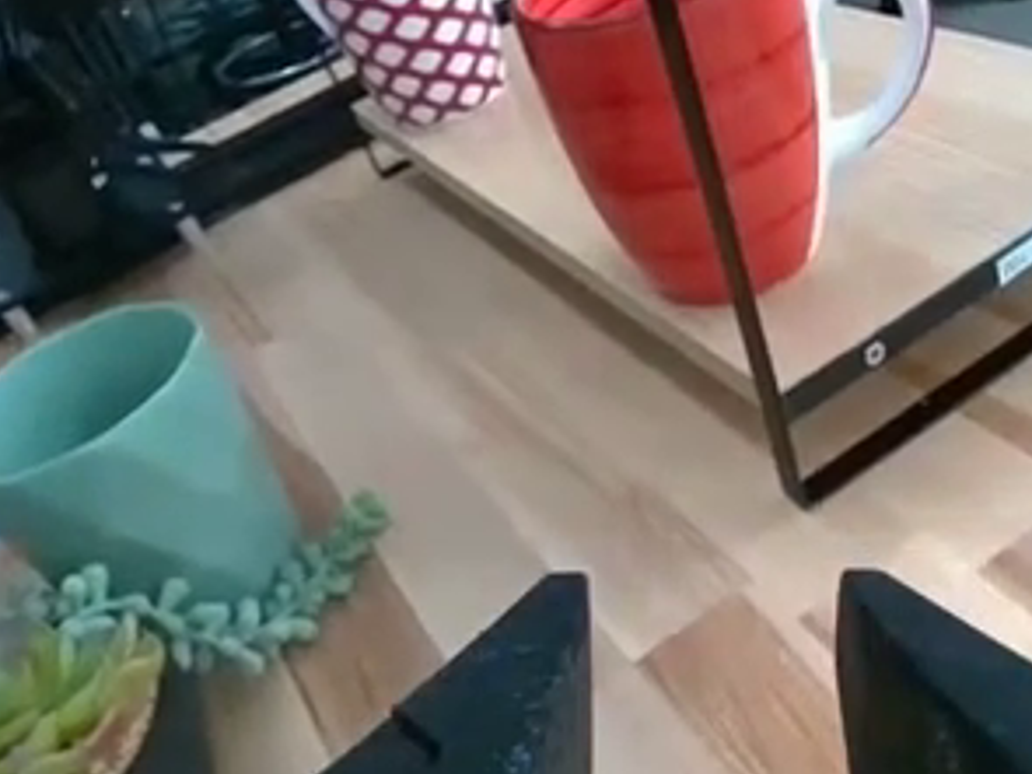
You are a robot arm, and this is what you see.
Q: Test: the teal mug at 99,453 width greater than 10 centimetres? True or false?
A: False
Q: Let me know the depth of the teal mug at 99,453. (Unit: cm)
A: 31.9 centimetres
